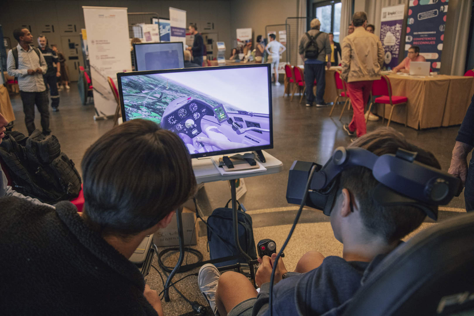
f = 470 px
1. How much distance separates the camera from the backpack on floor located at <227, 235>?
around 3.28 meters
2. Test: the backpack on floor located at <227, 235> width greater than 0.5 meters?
no
